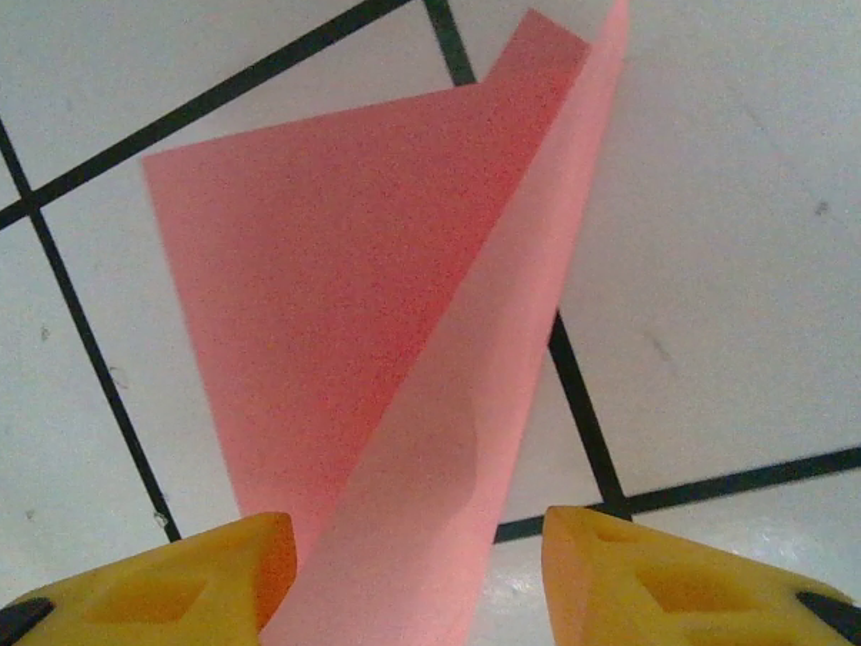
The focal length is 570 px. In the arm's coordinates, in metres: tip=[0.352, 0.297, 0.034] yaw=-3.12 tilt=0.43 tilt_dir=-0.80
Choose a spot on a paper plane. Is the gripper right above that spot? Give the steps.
Paper plane: at (376, 342)
Spot straight below the gripper: (441, 498)
Gap right in the image ≈ -0.012 m
Gap up in the image ≈ 0.029 m
Image right, in the arm's axes = (cos(yaw), sin(yaw)) = (cos(-3.12), sin(-3.12)) = (-1.000, -0.022)
Image up, in the arm's axes = (-sin(yaw), cos(yaw)) = (0.022, -1.000)
Move = gap right · image right + gap up · image up = -0.012 · (-1.000, -0.022) + 0.029 · (0.022, -1.000) = (0.013, -0.029) m
New position = tip + move = (0.352, 0.297) + (0.013, -0.029) = (0.365, 0.268) m
Length of the move = √(0.013² + (-0.029)²) = 0.032 m
Lined up (within 0.02 m)? 0.032 ≥ 0.02, so no
